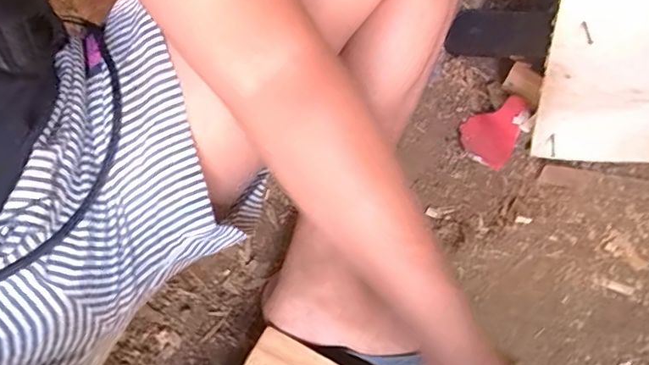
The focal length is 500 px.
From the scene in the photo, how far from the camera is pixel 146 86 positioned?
0.33 meters

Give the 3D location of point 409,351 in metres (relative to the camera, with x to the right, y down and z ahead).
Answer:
(0.078, 0.155, 0.461)

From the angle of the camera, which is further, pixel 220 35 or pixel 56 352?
pixel 56 352

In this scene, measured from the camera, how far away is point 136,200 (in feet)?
1.10

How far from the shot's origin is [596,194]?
1.974 feet

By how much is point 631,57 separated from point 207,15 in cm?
43.5

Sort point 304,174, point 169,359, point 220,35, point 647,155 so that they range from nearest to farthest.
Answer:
point 220,35 → point 304,174 → point 169,359 → point 647,155

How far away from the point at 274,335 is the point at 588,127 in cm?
42.0

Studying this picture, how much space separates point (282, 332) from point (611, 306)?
14.26 inches

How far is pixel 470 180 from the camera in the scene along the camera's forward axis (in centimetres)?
61.9

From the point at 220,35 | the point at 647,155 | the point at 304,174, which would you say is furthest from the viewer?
the point at 647,155

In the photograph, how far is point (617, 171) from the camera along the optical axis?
2.031 ft

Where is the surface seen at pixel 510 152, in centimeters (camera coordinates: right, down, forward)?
(22.9, -3.7, 61.5)

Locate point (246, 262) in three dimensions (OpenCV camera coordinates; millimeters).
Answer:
(-89, 93, 574)

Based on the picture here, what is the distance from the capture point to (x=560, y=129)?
1.925 feet

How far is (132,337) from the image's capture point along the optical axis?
0.51m

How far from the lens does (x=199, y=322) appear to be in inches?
20.98

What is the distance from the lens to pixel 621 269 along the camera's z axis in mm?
565

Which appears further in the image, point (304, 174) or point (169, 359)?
point (169, 359)

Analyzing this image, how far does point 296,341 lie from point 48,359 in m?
0.23

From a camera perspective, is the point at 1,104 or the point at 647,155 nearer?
the point at 1,104

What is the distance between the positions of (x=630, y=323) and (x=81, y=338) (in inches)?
21.17

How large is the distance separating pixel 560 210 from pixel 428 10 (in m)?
0.34
